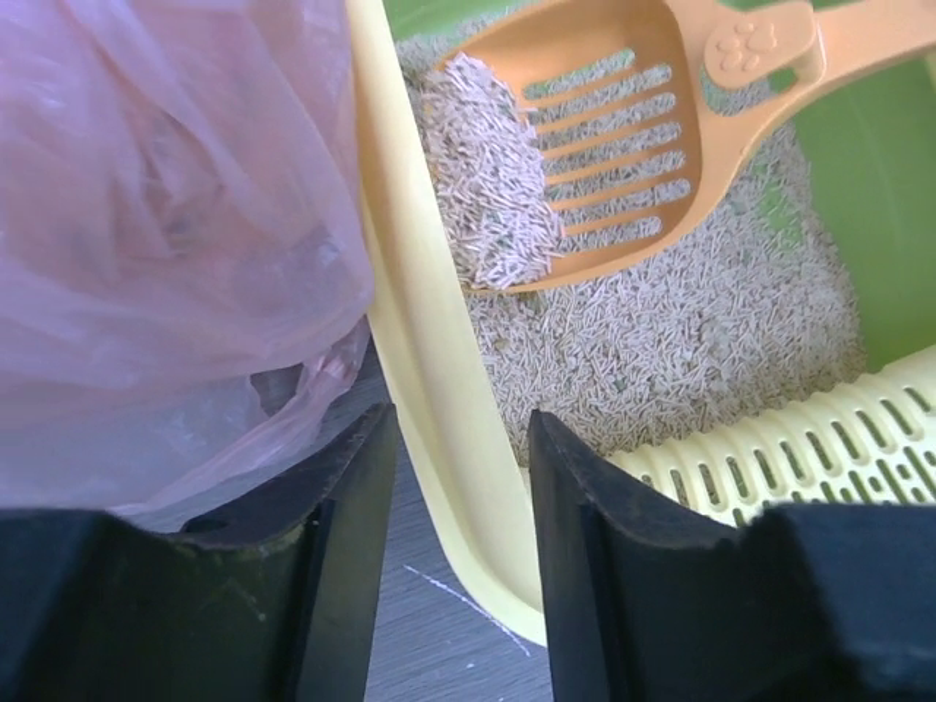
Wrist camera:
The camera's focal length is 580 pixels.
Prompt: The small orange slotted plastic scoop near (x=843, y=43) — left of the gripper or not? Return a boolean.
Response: false

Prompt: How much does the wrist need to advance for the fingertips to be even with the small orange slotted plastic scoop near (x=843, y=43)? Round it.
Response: 8cm

